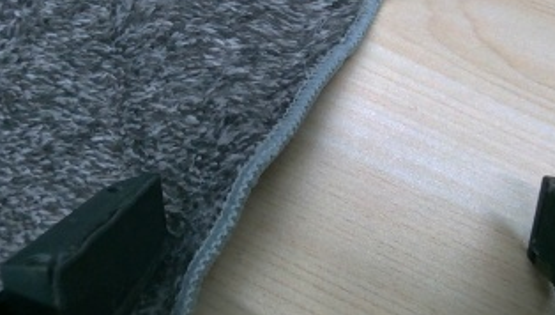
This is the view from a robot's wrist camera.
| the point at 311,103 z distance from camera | 10.1 cm |
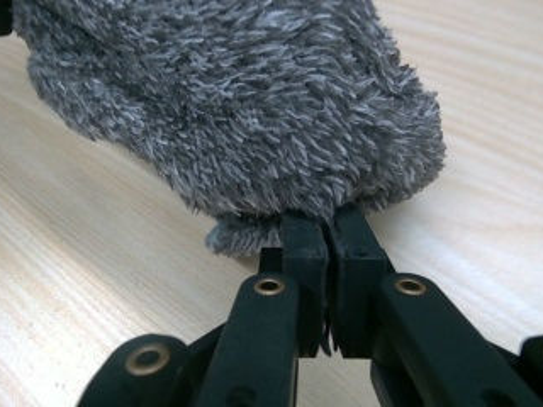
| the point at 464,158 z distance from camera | 16.3 cm |
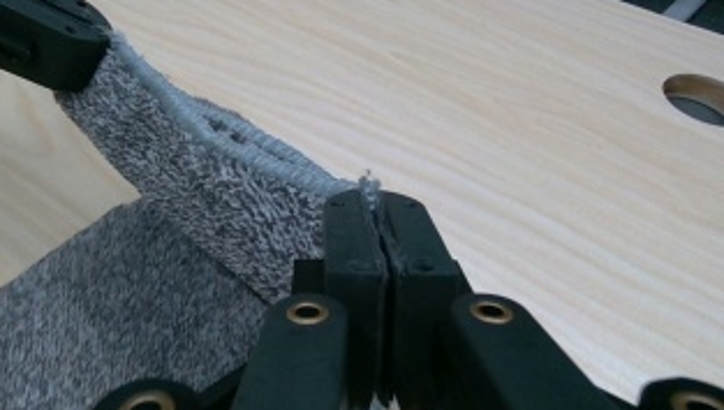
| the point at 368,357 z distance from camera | 7.9 cm |
